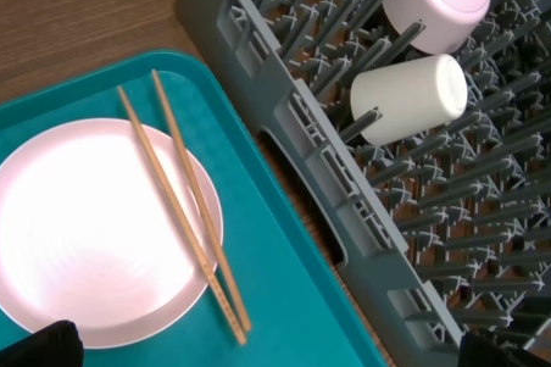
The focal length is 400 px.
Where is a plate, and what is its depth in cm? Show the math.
Pixel: (84, 261)
Edge pixels: (27, 141), (125, 344)
Span in pixels = √((125 − 27)² + (344 − 141)²) = 225 px
Real span ≈ 17.9 cm
Depth = focal length × real span / span in pixels = 400 × 17.9 / 225 = 31.8 cm
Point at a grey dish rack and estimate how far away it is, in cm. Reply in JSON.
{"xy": [491, 215], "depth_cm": 43.5}
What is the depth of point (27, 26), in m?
0.357
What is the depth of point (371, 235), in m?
0.341
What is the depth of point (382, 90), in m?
0.356
